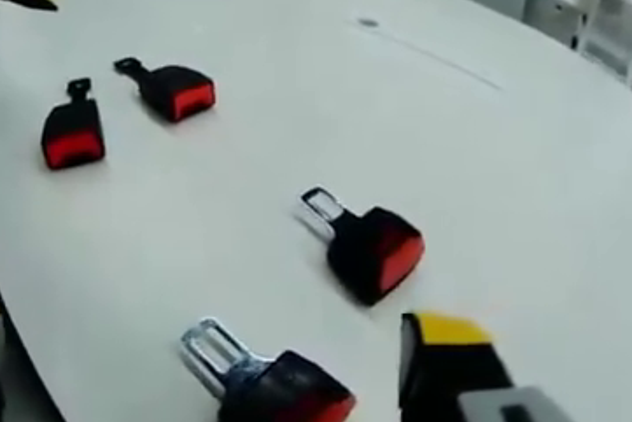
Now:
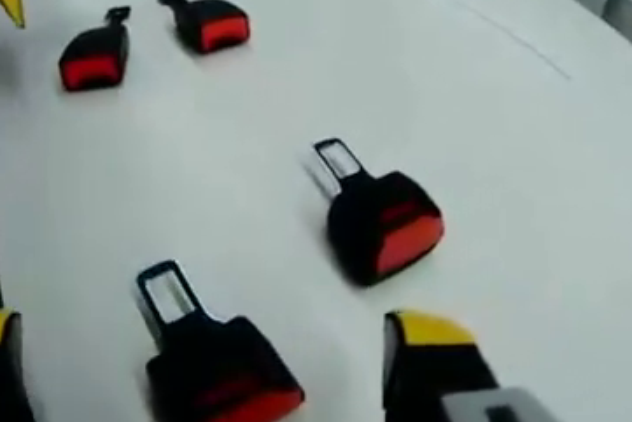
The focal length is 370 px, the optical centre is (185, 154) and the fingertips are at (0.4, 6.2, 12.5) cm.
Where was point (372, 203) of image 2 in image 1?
[363, 238]
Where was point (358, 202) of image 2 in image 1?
[352, 238]
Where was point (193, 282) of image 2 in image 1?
[232, 333]
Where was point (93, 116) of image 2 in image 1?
[85, 192]
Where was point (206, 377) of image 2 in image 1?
[279, 406]
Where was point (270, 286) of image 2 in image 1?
[294, 320]
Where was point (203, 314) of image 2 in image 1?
[251, 358]
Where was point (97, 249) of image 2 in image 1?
[127, 320]
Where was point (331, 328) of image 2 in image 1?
[351, 346]
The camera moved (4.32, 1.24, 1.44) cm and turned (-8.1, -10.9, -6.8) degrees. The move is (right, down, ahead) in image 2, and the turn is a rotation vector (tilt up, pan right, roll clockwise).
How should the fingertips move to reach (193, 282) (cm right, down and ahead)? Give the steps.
In image 1: (232, 333)
Lens distortion: significant, but it mostly cancels in the depth
Without the rotation = (232, 333) rotated by (8.1, 10.9, 6.8) degrees = (283, 286)
Disparity in x = 283 - 193 = 90 px
Pixels from centre = 283 - 185 = 98 px
Depth = (focal length * move right - pixels from centre * move ahead) / disparity = (370 * 4.32 - 98 * 1.44) / 90 = (1598.4 - 141.12) / 90 = 1457.28 / 90 = 16.2 cm
Right of the camera ≈ 0.4 cm
Down from the camera ≈ 5.9 cm
Offset = (right, down, depth) - fingertips = (0.4, 5.9, 16.2) - (0.4, 6.2, 12.5) = (0.0, -0.3, 3.7) cm
If I closed now, would that point be between the fingertips? no
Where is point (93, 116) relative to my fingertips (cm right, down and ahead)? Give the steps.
In image 1: (85, 192)
Lens distortion: small
Without the rotation = (85, 192) rotated by (8.1, 10.9, 6.8) degrees = (157, 132)
Disparity in x = 157 - 93 = 64 px
Pixels from centre = 157 - 185 = -28 px
Depth = (focal length * move right - pixels from centre * move ahead) / disparity = (370 * 4.32 - (-28) * 1.44) / 64 = (1598.4 - (-40.32)) / 64 = 1638.72 / 64 = 25.6 cm
Right of the camera ≈ -6.5 cm
Down from the camera ≈ -2.7 cm
Offset = (right, down, depth) - fingertips = (-6.5, -2.7, 25.6) - (0.4, 6.2, 12.5) = (-6.9, -8.9, 13.1) cm
If I closed now, would that point be between the fingertips? no
